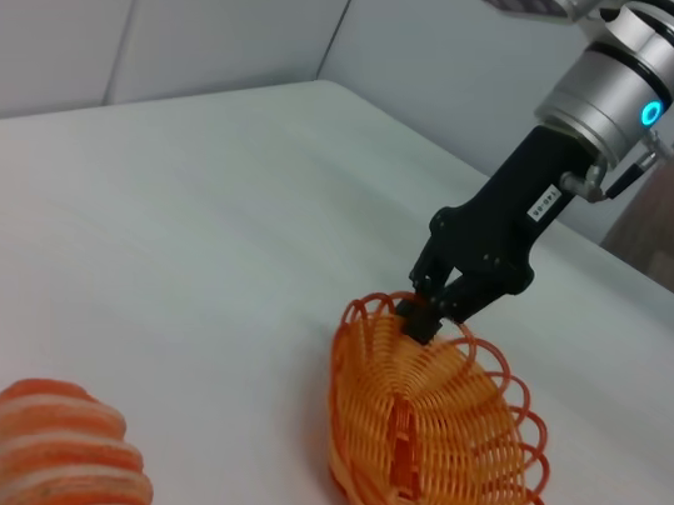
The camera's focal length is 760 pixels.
What's the length of the vector from the spot at pixel (106, 503) to the spot at pixel (377, 224)? Measure in centimetres. A rough figure will do. Don't use digits.
Answer: Forty-one centimetres
Find the pale wall and give the pixel. Don't guess: give "missing" if it isn't shown.
Answer: (164, 18)
How much distance separates the camera from the spot at pixel (655, 339)? Measure in centimetres. A rough figure will do. Don't use digits.
Answer: Sixty-eight centimetres
